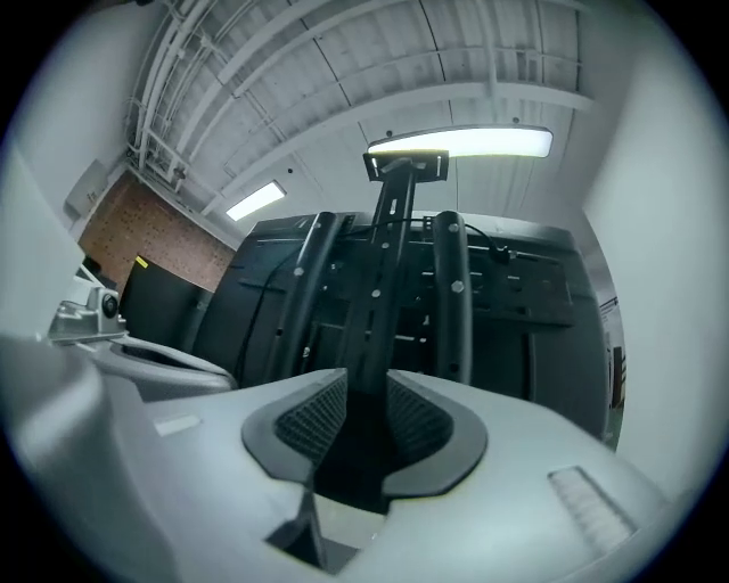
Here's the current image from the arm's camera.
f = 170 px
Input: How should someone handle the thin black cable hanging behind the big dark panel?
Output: Move it gently and avoid pulling or pinching it.
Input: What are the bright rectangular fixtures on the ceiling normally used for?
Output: Lighting the room
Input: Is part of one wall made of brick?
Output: Yes, it is
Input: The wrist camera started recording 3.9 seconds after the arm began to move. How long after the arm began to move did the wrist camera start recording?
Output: 3.9 seconds
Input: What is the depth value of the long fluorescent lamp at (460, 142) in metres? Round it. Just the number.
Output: 0.76
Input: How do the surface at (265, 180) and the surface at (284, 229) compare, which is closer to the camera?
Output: surface at (284, 229)
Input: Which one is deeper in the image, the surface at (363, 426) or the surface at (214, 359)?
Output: surface at (214, 359)
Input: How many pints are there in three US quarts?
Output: There are six pints in three US quarts.
